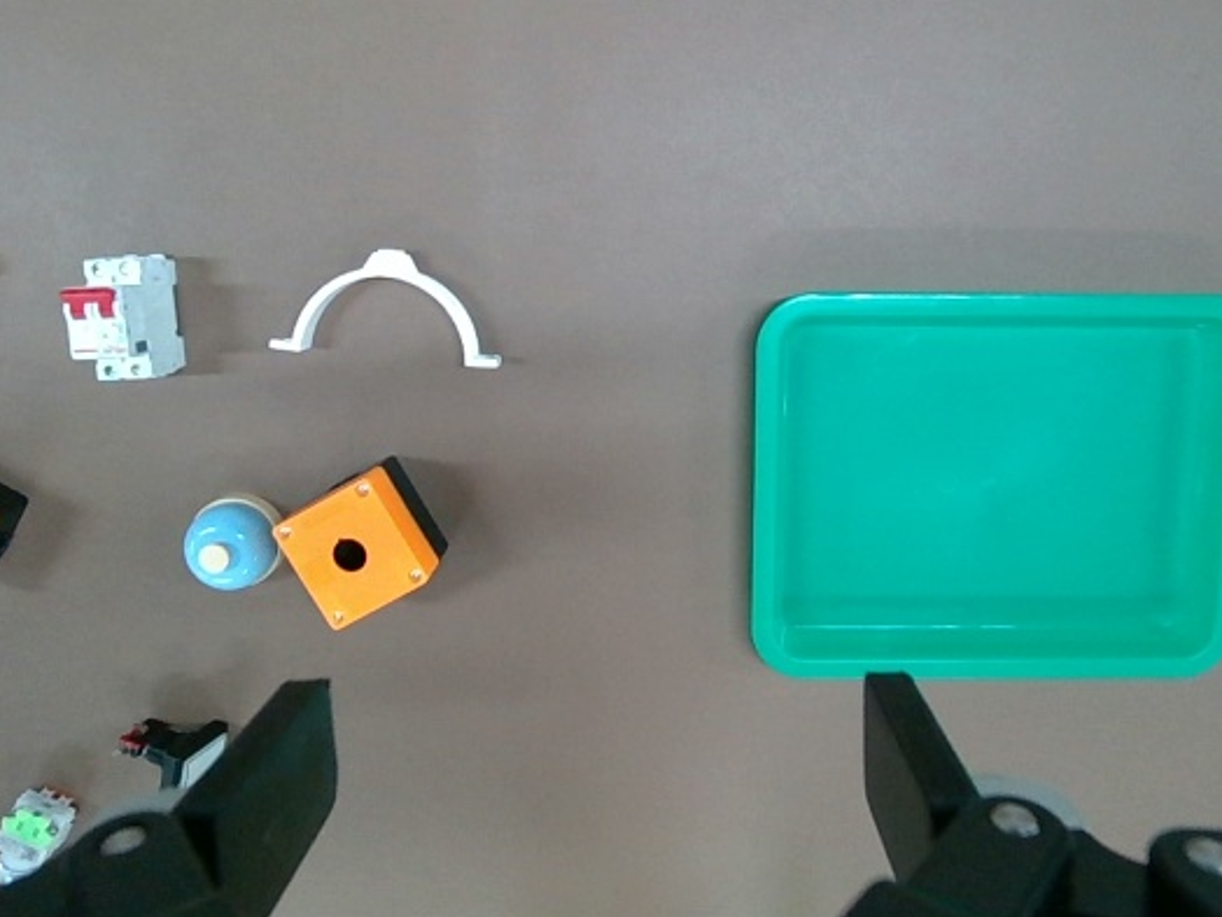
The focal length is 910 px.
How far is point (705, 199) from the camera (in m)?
0.60
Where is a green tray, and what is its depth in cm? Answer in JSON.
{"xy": [1008, 477], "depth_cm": 62.4}
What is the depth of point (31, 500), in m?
0.63
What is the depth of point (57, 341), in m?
0.61
